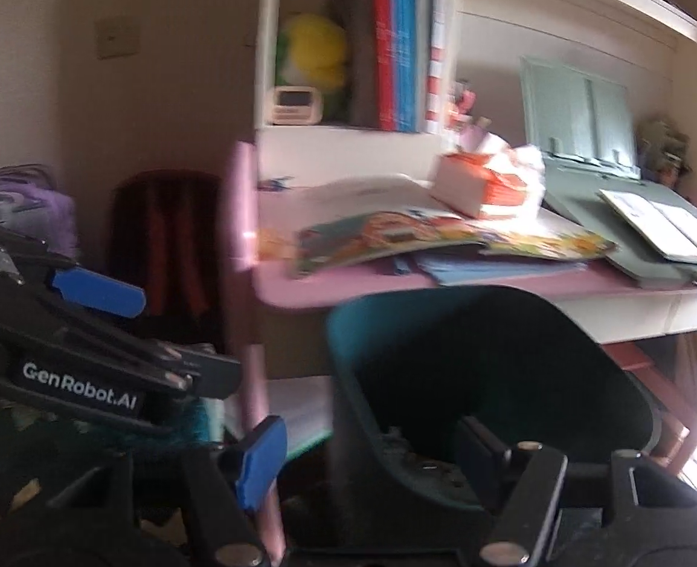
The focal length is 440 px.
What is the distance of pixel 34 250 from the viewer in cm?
17.6

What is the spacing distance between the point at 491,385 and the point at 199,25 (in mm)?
804

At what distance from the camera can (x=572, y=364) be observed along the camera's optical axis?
374 mm

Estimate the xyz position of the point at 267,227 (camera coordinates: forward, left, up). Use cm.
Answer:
(53.4, 9.6, 6.7)

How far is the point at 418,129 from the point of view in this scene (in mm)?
694

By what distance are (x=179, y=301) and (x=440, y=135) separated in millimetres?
570

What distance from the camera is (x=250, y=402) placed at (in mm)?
518

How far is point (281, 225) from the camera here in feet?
1.754

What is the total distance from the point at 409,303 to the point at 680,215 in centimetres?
58.8

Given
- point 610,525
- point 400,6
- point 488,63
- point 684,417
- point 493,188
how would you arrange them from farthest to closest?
point 684,417 → point 488,63 → point 400,6 → point 493,188 → point 610,525

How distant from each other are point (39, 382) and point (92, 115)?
0.873 m

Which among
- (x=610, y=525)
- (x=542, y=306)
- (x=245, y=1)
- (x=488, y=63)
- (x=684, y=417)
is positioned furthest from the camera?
(x=684, y=417)

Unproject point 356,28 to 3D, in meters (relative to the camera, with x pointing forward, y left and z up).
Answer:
(0.635, -0.009, 0.404)

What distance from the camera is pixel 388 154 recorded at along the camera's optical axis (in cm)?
70.5

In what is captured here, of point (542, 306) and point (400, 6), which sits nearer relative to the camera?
point (542, 306)

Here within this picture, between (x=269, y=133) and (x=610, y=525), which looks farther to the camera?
(x=269, y=133)

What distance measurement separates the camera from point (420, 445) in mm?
487

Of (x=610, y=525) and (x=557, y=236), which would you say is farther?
(x=557, y=236)

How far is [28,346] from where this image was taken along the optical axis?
9.5 cm

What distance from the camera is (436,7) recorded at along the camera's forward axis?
23.77 inches

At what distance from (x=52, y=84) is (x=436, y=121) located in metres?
0.759

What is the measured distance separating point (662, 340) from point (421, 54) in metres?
1.085

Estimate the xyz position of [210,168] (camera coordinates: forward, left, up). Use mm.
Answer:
(859, 276, 233)
